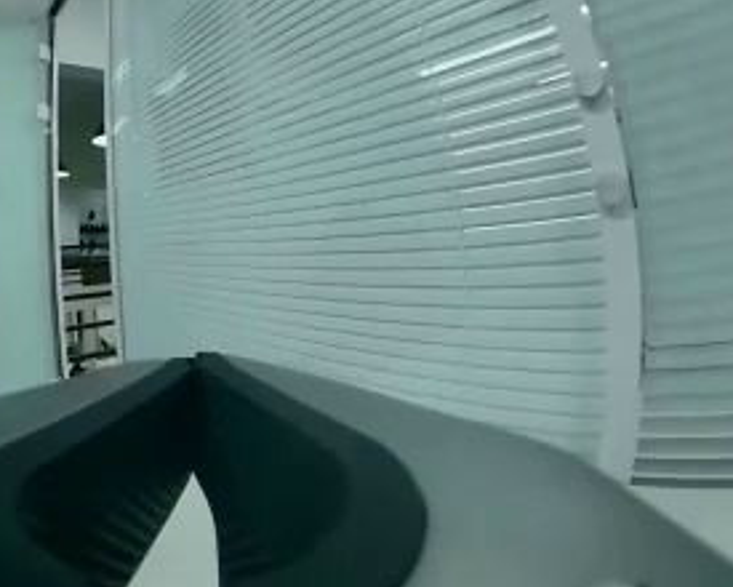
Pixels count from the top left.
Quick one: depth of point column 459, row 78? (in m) 0.449 meters
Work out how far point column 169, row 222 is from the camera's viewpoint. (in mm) 829 millimeters
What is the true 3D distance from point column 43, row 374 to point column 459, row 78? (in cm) 197.8 centimeters
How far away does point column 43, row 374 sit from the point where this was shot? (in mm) 1504 millimeters
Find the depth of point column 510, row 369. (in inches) 19.5 inches
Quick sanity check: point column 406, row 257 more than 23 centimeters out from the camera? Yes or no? yes
